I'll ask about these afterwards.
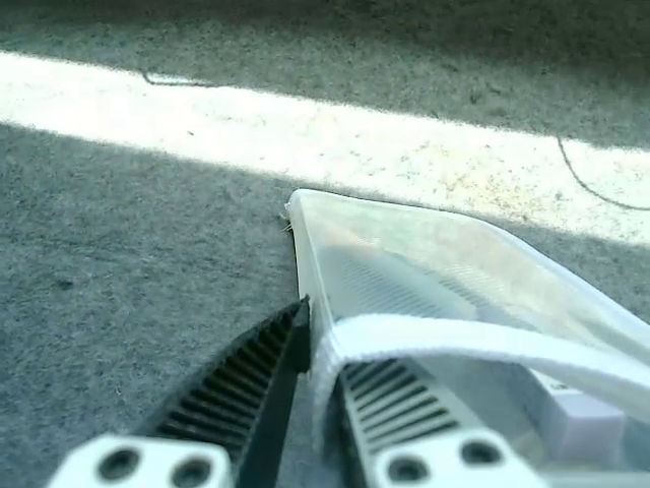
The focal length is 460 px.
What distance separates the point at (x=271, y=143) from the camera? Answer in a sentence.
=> The point at (x=271, y=143) lies at roughly 0.313 meters from the camera.
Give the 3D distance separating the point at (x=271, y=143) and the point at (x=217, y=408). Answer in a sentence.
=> The straight-line distance between the point at (x=271, y=143) and the point at (x=217, y=408) is 0.243 meters.
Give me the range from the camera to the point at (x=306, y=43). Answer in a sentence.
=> Relative to the camera, the point at (x=306, y=43) sits at a depth of 0.348 meters.
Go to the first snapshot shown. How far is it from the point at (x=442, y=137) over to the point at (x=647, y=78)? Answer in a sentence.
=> In the real scene, the point at (x=442, y=137) and the point at (x=647, y=78) are separated by 0.183 meters, point to point.
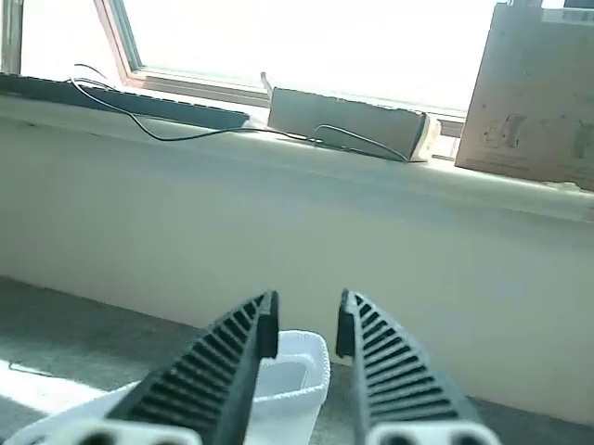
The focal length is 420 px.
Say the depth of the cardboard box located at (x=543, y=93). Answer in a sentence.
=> The image puts the cardboard box located at (x=543, y=93) at a depth of 0.447 meters.
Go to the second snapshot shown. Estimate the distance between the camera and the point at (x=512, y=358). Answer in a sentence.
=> Looking through the camera, the point at (x=512, y=358) is about 0.483 meters away.
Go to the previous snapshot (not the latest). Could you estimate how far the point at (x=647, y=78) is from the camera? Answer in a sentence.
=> The distance between the camera and the point at (x=647, y=78) comes out to 0.360 meters.
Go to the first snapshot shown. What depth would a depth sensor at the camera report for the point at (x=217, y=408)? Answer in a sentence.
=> The range from the camera to the point at (x=217, y=408) is 0.092 meters.
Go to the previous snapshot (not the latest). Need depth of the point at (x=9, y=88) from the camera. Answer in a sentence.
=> The range from the camera to the point at (x=9, y=88) is 0.314 meters.
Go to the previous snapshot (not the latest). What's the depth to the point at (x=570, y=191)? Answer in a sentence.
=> The image puts the point at (x=570, y=191) at a depth of 0.316 meters.
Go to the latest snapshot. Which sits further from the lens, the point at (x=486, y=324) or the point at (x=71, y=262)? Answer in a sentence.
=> Checking the point at (x=71, y=262) against the point at (x=486, y=324), the farther from the camera turns out to be the point at (x=71, y=262).
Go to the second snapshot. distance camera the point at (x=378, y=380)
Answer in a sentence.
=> The distance from the camera to the point at (x=378, y=380) is 0.087 meters.
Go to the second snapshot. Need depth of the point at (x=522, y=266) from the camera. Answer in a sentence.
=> From where the picture was taken, the point at (x=522, y=266) is about 0.457 meters away.
